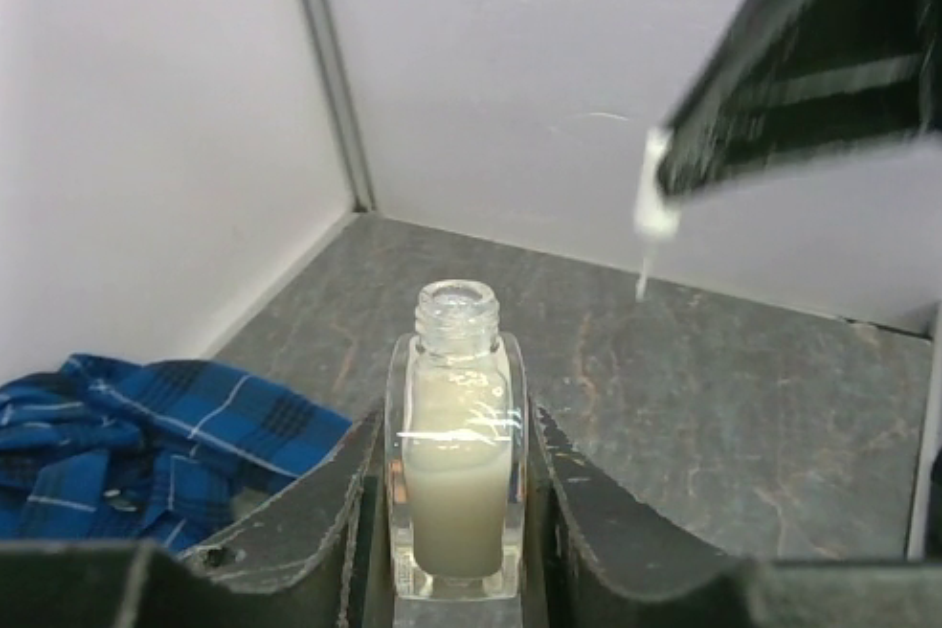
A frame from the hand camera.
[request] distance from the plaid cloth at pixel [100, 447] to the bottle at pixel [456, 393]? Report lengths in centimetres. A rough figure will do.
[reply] I'd say 62 cm.
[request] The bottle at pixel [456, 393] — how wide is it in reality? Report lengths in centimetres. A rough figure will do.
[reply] About 2 cm.
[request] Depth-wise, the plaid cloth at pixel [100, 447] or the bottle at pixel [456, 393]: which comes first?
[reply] Should be the bottle.
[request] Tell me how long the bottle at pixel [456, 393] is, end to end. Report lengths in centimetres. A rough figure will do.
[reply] close to 5 cm
